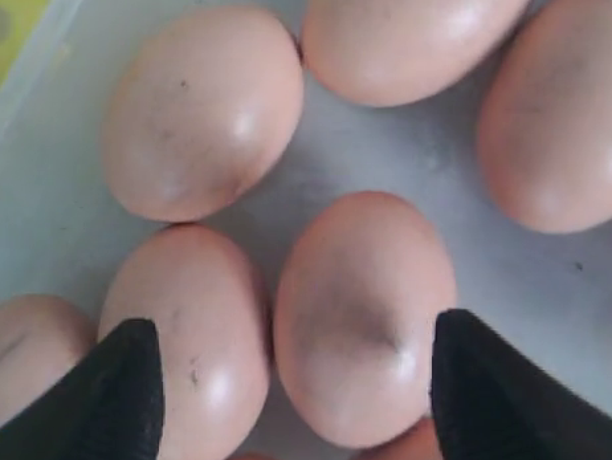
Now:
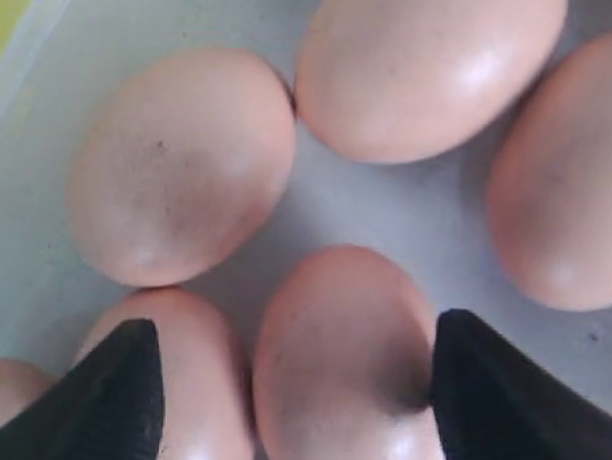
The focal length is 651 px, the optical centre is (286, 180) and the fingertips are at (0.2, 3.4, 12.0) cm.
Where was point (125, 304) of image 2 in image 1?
[154, 239]
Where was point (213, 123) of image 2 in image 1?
[230, 72]
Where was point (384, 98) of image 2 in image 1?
[381, 44]
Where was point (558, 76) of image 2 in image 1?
[535, 24]
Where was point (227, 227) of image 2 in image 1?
[243, 170]
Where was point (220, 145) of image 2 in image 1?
[236, 93]
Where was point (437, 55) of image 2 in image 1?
[427, 2]
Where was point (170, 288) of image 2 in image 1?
[196, 224]
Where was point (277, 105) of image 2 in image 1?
[286, 56]
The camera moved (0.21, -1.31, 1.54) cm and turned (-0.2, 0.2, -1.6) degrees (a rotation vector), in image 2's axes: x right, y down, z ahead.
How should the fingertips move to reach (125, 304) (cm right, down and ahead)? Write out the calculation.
Match in image 1: (154, 239)
Lens distortion: small
With the camera's turn undone = (154, 239) rotated by (0.2, -0.2, 1.6) degrees = (150, 233)
Parallax in y = 233 - 304 = -71 px
Pixels from centre = 233 - 180 = 53 px
Depth = (focal length × move down - pixels from centre × move ahead) / parallax = (651 × (-1.31) - 53 × 1.54) / (-71) = (-852.81 - 81.62) / (-71) = -934.43 / (-71) = 13.2 cm
Right of the camera = (x - centre x) × depth / focal length = (125 - 286) × 13.2 / 651 = -3.3 cm
Down from the camera = (y - centre y) × depth / focal length = (304 - 180) × 13.2 / 651 = 2.5 cm
Offset = (right, down, depth) - fingertips = (-3.3, 2.5, 13.2) - (0.2, 3.4, 12.0) = (-3.5, -0.9, 1.2) cm
Is that point where the fingertips would close? maybe
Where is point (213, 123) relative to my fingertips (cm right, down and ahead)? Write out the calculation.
Match in image 1: (230, 72)
Lens distortion: small
With the camera's turn undone = (230, 72) rotated by (0.2, -0.2, 1.6) degrees = (231, 68)
Parallax in y = 68 - 123 = -55 px
Pixels from centre = 68 - 180 = -112 px
Depth = (focal length × move down - pixels from centre × move ahead) / parallax = (651 × (-1.31) - (-112) × 1.54) / (-55) = (-852.81 - (-172.48)) / (-55) = -680.33 / (-55) = 12.4 cm
Right of the camera = (x - centre x) × depth / focal length = (213 - 286) × 12.4 / 651 = -1.4 cm
Down from the camera = (y - centre y) × depth / focal length = (123 - 180) × 12.4 / 651 = -1.1 cm
Offset = (right, down, depth) - fingertips = (-1.4, -1.1, 12.4) - (0.2, 3.4, 12.0) = (-1.6, -4.5, 0.4) cm
Is that point where the fingertips would close? no
